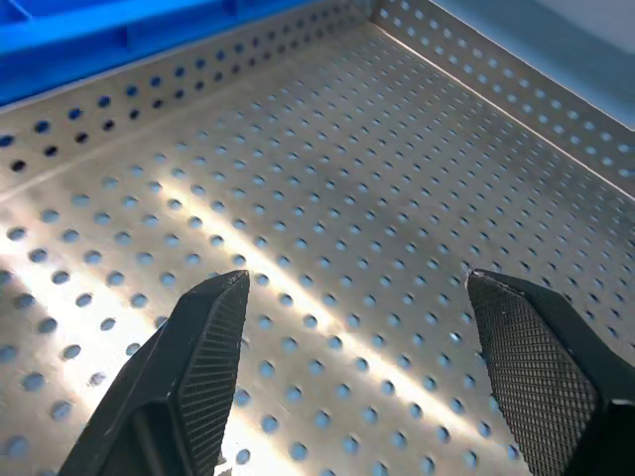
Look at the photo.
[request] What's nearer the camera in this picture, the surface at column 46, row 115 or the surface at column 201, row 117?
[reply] surface at column 46, row 115
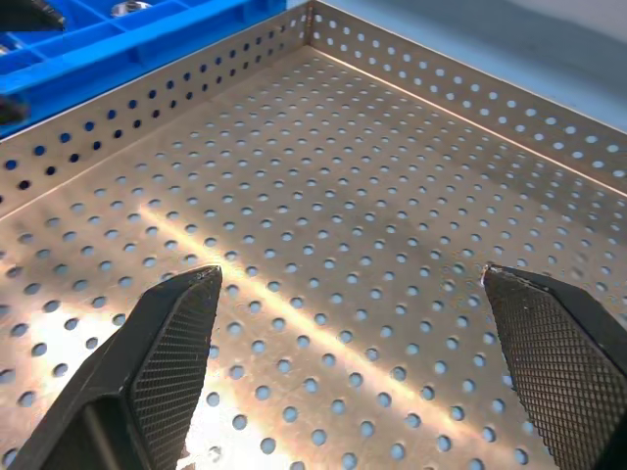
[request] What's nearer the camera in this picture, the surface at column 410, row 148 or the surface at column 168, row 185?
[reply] surface at column 168, row 185
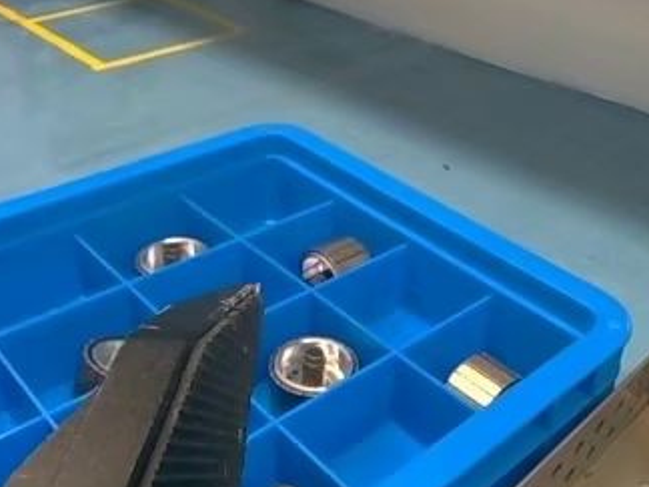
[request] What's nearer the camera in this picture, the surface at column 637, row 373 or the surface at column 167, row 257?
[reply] surface at column 637, row 373
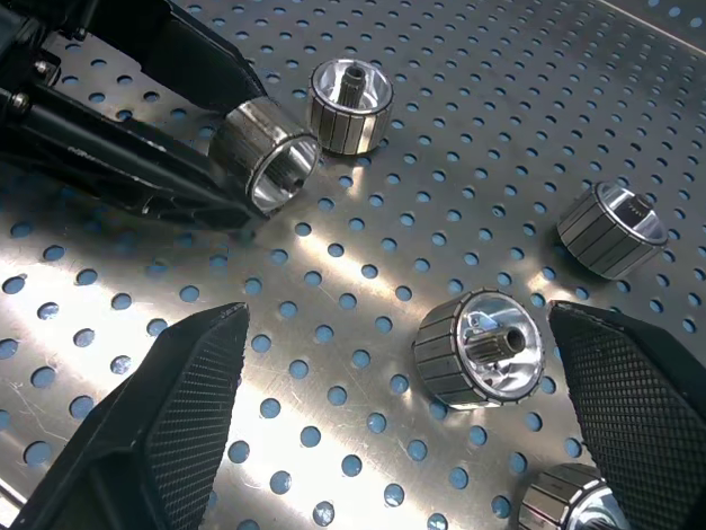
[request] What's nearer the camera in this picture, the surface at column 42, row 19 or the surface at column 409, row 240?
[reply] surface at column 42, row 19
